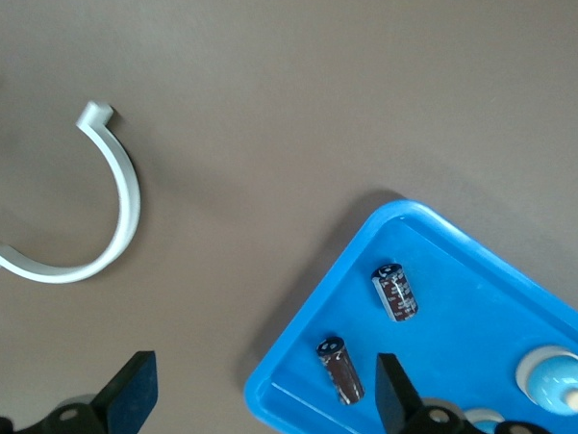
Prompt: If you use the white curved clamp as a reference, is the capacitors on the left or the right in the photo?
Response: right

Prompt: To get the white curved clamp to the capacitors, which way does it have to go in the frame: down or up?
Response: down

